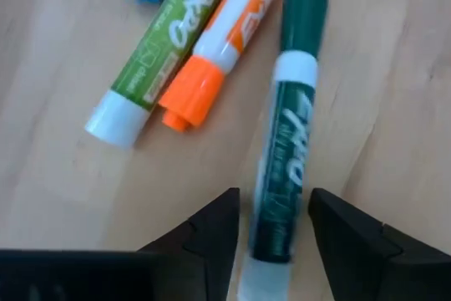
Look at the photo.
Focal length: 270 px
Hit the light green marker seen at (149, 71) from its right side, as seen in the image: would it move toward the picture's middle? no
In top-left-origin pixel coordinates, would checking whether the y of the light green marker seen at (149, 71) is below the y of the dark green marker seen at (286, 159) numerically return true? yes
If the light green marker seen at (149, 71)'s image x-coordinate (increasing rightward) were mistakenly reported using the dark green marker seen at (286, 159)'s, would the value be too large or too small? too large
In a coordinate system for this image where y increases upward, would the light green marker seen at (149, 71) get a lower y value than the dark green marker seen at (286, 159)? no
